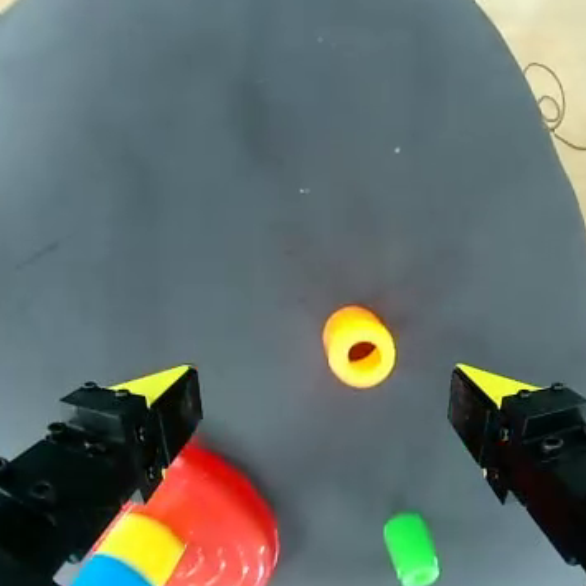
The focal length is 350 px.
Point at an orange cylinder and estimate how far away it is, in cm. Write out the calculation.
Position in the image: (359, 342)
Opposite edges: (330, 368), (384, 327)
Apparent size = √((384 − 330)² + (368 − 327)²) = 68 px
True size ≈ 2.8 cm
Depth = focal length × true size / apparent size = 350 × 2.8 / 68 = 14.4 cm
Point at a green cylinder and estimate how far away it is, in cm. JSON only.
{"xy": [410, 542], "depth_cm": 15.7}
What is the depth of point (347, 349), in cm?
13.9
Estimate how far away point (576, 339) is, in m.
0.186
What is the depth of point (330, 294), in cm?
18.7
